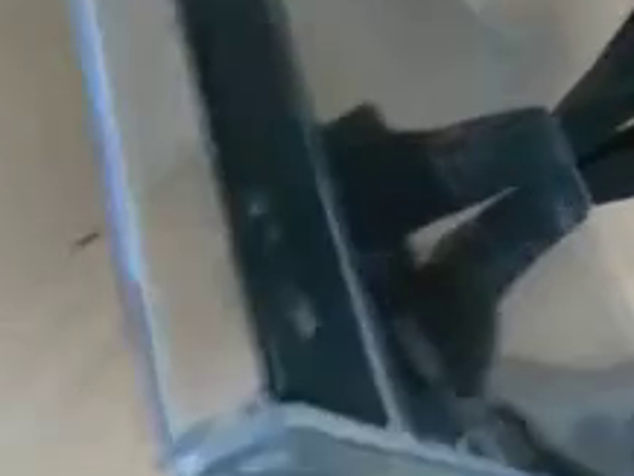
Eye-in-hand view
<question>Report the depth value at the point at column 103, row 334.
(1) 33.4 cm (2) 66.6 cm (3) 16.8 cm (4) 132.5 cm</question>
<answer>(3)</answer>
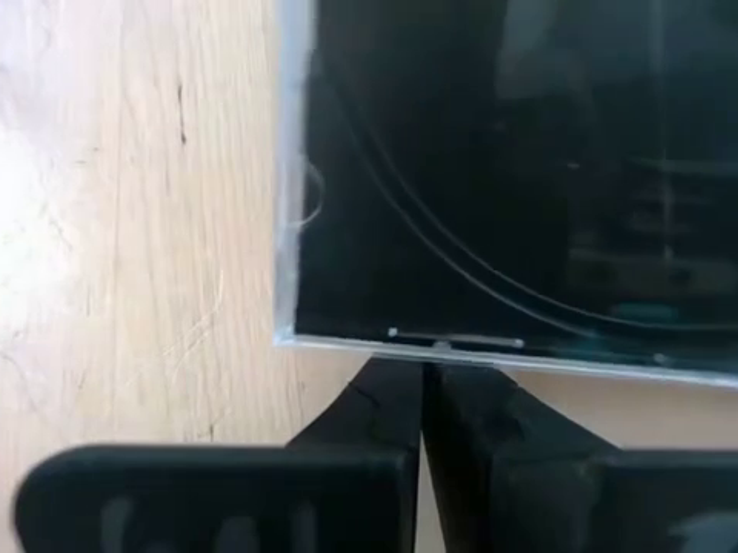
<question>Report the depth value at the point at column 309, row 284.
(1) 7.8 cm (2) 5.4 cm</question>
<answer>(1)</answer>
